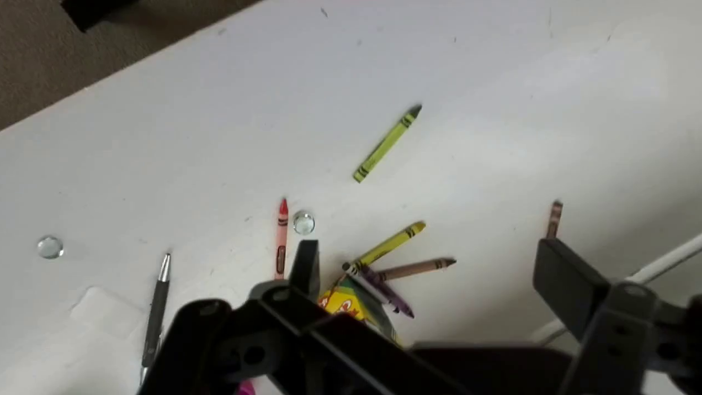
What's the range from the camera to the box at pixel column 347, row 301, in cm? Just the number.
35.6
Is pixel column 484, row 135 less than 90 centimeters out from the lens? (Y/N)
Y
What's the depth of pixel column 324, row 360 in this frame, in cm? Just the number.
9.3
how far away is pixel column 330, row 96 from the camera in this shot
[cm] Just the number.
35.2
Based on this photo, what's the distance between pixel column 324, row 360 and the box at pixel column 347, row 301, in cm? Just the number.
26.9
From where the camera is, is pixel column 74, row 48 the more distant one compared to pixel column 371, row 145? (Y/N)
Y
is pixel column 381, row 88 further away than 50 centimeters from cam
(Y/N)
N
